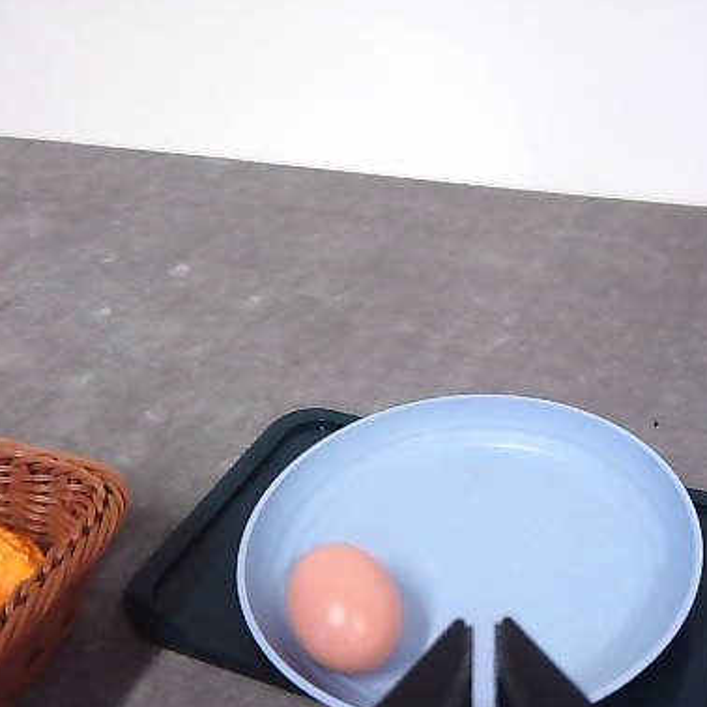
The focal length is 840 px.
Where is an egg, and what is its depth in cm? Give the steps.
Pixel: (341, 593)
Edges: (344, 543), (344, 672)
Apparent size = 672 - 543 = 129 px
Real size ≈ 5.1 cm
Depth = focal length × real size / apparent size = 840 × 5.1 / 129 = 33.2 cm
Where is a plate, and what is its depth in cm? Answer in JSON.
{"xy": [515, 507], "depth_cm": 40.8}
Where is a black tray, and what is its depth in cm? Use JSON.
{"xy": [681, 706], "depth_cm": 33.0}
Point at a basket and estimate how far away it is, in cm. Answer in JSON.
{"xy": [58, 498], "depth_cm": 36.9}
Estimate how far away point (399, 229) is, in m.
0.67
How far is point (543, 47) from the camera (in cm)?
65.4
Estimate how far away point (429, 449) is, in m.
0.43
